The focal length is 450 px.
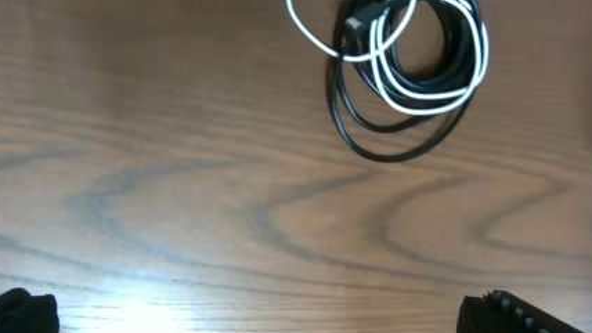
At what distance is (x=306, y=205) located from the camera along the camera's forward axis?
328mm

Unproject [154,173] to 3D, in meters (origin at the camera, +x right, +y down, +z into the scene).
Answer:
(-0.093, 0.004, 0.289)

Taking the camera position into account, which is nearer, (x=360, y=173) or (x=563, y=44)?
(x=360, y=173)

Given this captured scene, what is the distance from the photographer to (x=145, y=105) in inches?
11.21

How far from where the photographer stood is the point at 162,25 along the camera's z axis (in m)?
0.286

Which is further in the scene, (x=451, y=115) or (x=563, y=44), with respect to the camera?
(x=563, y=44)

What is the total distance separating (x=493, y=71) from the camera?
0.383m

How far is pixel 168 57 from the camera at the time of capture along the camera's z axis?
0.289m

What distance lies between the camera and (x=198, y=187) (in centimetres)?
30.0

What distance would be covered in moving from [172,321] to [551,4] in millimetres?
405

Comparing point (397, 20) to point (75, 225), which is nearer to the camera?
point (75, 225)

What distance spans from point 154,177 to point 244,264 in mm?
87

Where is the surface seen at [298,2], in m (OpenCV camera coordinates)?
(0.001, -0.118, 0.320)

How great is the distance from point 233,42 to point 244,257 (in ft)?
0.490

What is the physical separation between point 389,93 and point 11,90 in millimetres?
248

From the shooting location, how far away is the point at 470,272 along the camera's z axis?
38.3cm

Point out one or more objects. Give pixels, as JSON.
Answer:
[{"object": "black cables", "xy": [368, 136]}]

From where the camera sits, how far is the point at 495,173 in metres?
0.389
